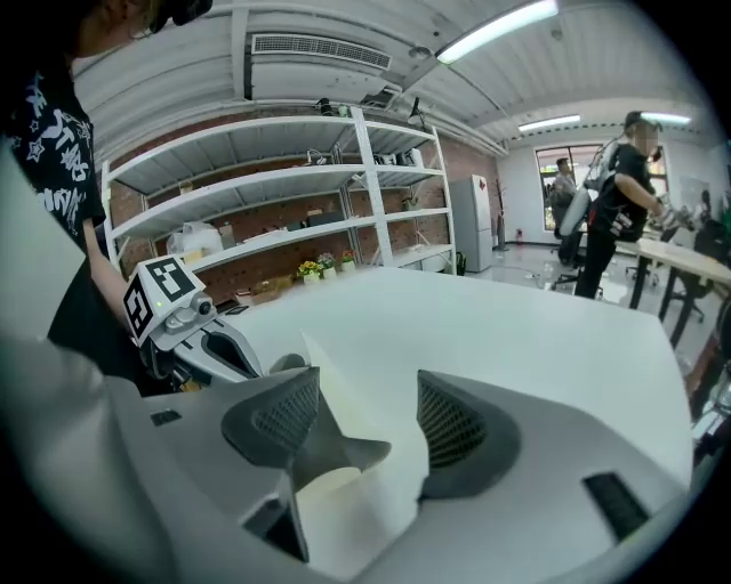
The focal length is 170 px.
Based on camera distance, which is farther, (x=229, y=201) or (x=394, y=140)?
(x=394, y=140)

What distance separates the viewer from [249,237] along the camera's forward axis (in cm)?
146.1

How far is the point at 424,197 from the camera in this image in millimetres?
2468

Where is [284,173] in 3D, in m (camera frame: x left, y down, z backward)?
(0.549, -0.769, -0.977)

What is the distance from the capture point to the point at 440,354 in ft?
0.67

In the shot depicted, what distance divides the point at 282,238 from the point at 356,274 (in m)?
0.65

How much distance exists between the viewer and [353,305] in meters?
0.42

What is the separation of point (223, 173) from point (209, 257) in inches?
42.29

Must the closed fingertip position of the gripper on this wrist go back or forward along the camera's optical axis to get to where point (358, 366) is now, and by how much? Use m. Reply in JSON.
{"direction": "forward", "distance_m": 0.111}

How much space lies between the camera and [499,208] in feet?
11.91

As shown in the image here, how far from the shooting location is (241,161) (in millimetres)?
1196

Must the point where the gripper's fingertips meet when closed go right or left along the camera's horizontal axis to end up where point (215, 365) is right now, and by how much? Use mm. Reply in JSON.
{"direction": "left", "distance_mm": 157}

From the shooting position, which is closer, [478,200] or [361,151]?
[361,151]

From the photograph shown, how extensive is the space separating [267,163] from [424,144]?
1751 mm

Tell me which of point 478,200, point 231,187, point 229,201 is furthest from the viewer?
point 478,200

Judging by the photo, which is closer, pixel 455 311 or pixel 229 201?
pixel 455 311

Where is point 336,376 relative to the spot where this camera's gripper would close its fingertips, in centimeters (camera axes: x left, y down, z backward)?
(3.2, 6.2, -9.9)

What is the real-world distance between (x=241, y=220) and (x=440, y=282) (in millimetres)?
1808

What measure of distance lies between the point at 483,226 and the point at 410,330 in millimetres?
2895

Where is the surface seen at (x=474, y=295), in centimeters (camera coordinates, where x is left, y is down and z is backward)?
(-21.8, 1.7, -31.5)

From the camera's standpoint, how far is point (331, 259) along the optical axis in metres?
1.49

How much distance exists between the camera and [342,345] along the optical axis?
272 mm

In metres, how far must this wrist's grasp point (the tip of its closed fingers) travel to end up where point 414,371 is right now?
0.11

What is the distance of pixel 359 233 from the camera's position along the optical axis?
2.00 meters

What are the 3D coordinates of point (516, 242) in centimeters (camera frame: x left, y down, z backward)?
(-415.4, -125.4, -379.7)

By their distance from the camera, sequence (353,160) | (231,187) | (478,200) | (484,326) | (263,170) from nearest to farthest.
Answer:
1. (484,326)
2. (231,187)
3. (263,170)
4. (353,160)
5. (478,200)

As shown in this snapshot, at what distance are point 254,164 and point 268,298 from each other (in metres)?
1.35
